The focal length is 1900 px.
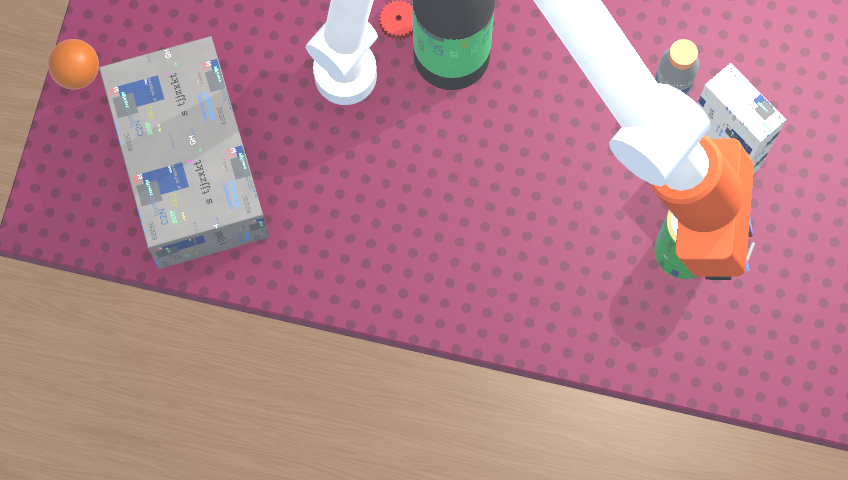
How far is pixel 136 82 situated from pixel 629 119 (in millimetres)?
782

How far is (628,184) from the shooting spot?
213.0 cm

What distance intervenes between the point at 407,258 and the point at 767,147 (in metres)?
0.411

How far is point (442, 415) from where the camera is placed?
2975 mm

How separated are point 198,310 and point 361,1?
125.5 centimetres

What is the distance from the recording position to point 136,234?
2.115 meters

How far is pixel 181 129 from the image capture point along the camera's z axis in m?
2.053

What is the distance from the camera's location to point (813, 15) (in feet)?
7.165

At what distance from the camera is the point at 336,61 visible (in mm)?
2031

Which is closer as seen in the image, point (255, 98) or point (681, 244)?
point (681, 244)

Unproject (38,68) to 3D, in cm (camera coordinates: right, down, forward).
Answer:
(-63.6, -28.3, 313.1)

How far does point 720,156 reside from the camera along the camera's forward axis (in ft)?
4.999

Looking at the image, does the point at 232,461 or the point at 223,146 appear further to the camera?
the point at 232,461

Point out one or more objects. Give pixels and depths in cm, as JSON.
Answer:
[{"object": "box", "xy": [183, 153], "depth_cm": 204.5}]

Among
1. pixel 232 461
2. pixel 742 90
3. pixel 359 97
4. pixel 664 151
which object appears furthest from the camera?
pixel 232 461

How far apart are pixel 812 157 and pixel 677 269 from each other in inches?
8.54

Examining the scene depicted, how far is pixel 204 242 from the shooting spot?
2.060 m

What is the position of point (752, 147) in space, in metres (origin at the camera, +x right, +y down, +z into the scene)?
(0.345, -0.097, 1.991)
